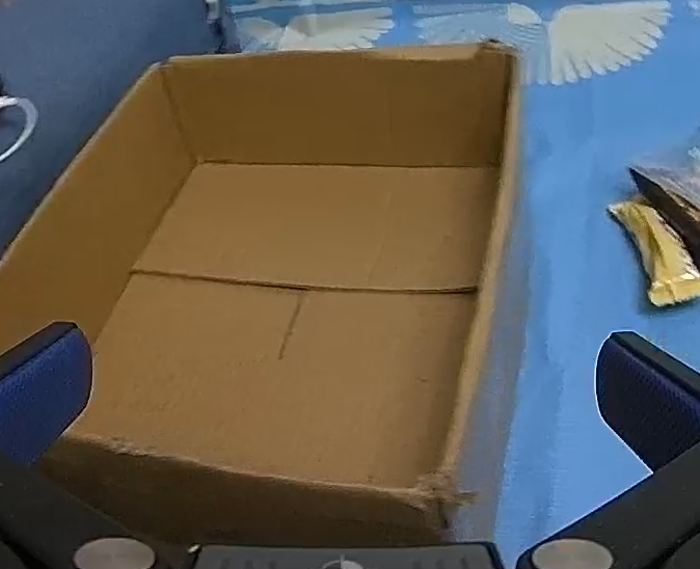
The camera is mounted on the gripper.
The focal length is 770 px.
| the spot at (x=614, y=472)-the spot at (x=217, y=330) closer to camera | the spot at (x=614, y=472) |
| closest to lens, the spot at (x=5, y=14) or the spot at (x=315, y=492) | the spot at (x=315, y=492) |
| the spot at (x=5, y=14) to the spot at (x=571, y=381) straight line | 23.9in |
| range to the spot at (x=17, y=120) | 21.0in |
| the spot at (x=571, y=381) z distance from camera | 17.8in |
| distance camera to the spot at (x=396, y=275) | 20.2in |
